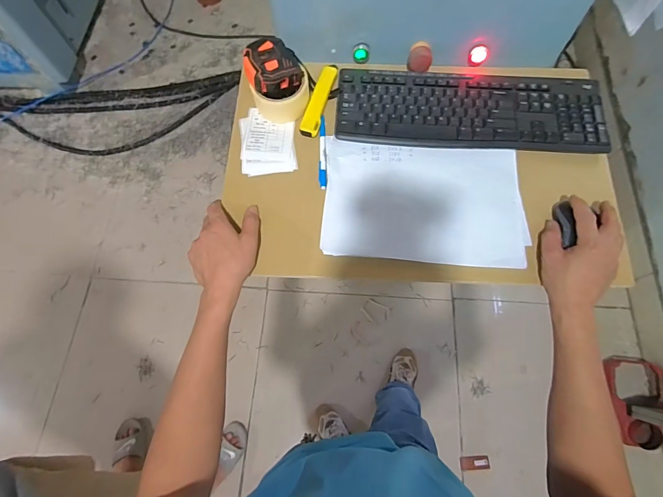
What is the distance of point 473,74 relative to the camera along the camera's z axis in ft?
2.035

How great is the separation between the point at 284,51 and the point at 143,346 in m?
1.426

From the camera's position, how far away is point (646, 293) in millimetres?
1486

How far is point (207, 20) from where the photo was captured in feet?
7.057

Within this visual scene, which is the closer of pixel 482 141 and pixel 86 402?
pixel 482 141

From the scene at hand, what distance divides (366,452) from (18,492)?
59.4 cm

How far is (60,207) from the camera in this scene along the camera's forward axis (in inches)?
71.08

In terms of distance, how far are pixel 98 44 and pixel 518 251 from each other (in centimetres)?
257.8

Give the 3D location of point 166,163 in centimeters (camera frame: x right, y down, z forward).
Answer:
(-81.6, -42.2, 182.7)

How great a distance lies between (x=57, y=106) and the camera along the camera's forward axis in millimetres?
1968

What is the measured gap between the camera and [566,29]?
58.6 centimetres

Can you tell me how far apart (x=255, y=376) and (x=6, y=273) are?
4.177 ft

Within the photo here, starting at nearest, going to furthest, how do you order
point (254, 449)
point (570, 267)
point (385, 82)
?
point (570, 267), point (385, 82), point (254, 449)

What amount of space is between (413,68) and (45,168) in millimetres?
1977

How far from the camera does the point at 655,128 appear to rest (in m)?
1.456

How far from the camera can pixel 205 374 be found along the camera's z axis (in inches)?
17.94

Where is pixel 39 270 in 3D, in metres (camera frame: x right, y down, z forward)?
(-1.341, 0.102, 1.695)

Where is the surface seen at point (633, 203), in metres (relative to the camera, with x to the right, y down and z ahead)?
(1.268, -0.190, 1.552)

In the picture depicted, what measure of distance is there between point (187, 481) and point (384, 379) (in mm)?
1163

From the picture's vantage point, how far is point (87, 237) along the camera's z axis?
1757 mm

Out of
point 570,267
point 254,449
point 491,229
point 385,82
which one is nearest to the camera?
point 570,267

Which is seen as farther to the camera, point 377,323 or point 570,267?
point 377,323

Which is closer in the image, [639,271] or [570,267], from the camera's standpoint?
[570,267]
